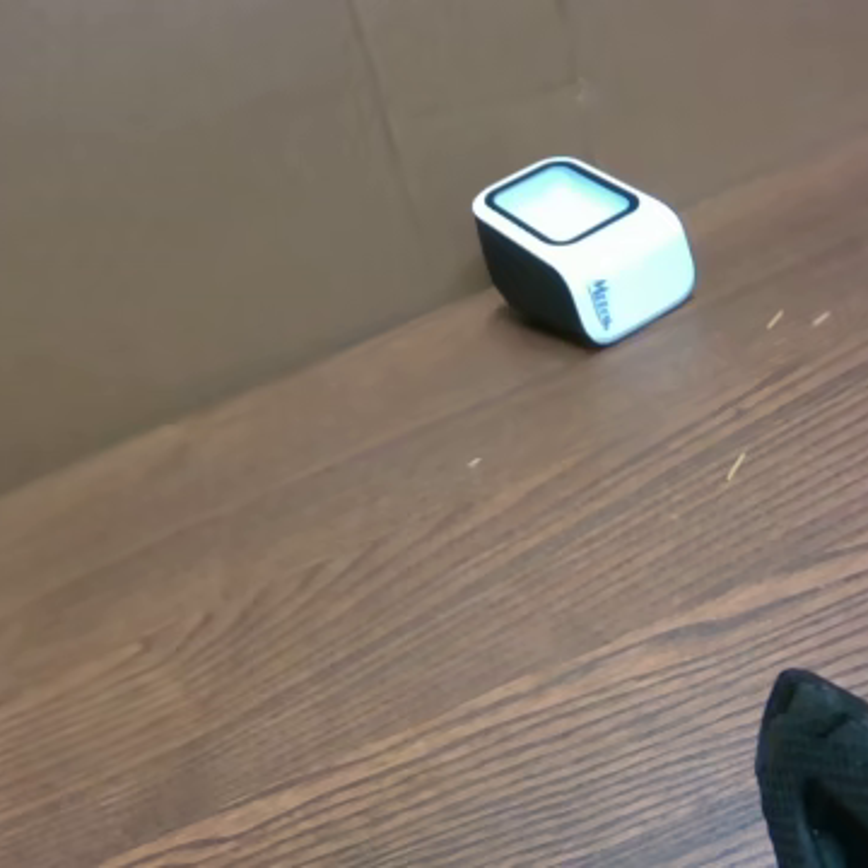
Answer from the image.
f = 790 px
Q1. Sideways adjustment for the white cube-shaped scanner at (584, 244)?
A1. 15.2 cm right, more or less.

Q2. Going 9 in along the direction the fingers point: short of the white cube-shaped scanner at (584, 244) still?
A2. yes

